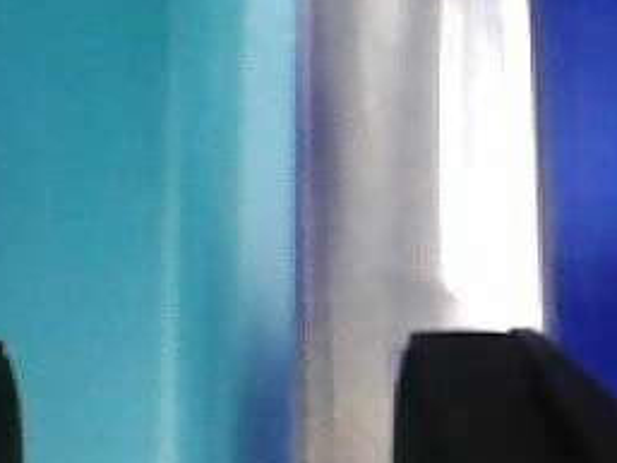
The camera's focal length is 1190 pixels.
In camera coordinates, the surface at (279, 65) has a depth of 5.0 in.
The distance between the lens and the surface at (188, 281) is 8.5 in.
Measured from the camera, the surface at (61, 353) is 8.5 in away.
Seen from the camera, the surface at (478, 361) lies at a depth of 4.2 in.
The z-distance from the camera to the surface at (536, 279) is 7.3 in.
The surface at (375, 193) has a depth from the camera of 7.1 in.
The z-distance from the camera to the surface at (442, 233) is 7.2 in.
The Euclidean distance from the surface at (61, 353) to the surface at (279, 65) measures 4.2 in.
